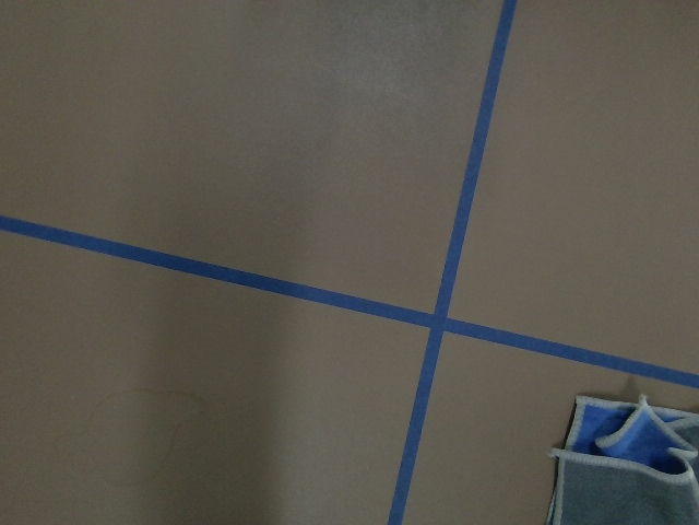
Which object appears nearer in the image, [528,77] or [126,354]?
[126,354]

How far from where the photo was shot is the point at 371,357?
0.37m

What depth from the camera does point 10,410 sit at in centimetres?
35.5

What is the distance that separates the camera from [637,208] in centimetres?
38.5

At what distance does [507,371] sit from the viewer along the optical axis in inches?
14.76

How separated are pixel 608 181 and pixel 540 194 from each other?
0.180ft

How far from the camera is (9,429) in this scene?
1.163ft

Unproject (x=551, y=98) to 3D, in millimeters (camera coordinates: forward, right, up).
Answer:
(384, 152, 123)

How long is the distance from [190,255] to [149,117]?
10.5 centimetres

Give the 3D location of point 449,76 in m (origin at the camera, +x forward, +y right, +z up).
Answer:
(0.381, 0.074, 0.139)

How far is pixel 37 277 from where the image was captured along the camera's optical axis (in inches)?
14.17

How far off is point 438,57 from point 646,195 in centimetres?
19.0

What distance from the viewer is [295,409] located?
36.6 centimetres

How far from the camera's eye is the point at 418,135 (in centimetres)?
37.8

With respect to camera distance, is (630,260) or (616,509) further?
(630,260)

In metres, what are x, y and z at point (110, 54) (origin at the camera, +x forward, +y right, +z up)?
(0.369, -0.176, 0.151)

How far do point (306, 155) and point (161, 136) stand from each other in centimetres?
10.6

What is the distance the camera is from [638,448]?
36.3 cm

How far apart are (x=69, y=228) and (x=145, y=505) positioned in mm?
205

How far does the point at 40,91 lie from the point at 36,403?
8.81 inches
